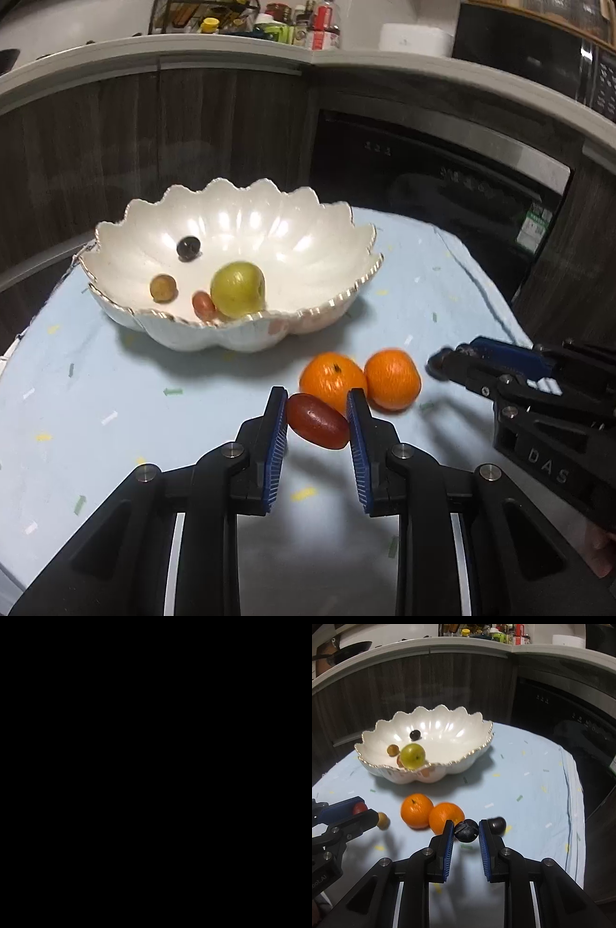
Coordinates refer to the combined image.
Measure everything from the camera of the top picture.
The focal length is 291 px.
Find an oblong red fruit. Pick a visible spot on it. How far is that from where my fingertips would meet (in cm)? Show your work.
Where the fingertips would meet: at (314, 398), depth ≈ 13.1 cm
Oblong red fruit: at (318, 421), depth ≈ 10.8 cm
Forward = object depth - fingertip depth = 10.8 - 13.1 = -2.3 cm
Right of the fingertips ≈ 0.2 cm
Down from the fingertips ≈ 0.4 cm
Total distance = sqrt(forward^2 + right^2 + down^2) = sqrt((-2.3)^2 + 0.2^2 + 0.4^2) = 2.3 cm
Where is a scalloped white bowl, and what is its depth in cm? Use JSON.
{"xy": [320, 228], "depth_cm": 33.3}
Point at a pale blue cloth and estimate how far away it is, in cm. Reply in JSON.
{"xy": [130, 393], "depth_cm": 18.1}
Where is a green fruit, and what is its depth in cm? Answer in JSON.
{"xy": [237, 289], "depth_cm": 21.8}
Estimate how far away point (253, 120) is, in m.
0.546
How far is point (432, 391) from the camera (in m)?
0.220
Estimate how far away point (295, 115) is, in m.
0.605
